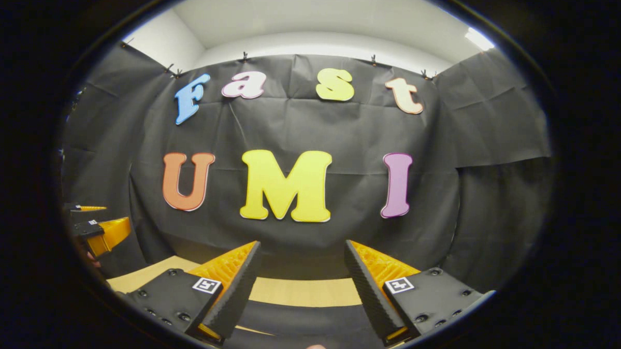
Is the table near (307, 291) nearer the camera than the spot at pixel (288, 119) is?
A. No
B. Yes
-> B
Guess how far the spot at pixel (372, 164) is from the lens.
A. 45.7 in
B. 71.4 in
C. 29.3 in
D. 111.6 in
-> C
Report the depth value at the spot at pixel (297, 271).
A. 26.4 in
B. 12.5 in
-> A
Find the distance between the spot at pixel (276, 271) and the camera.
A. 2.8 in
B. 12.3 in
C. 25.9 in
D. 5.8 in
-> C
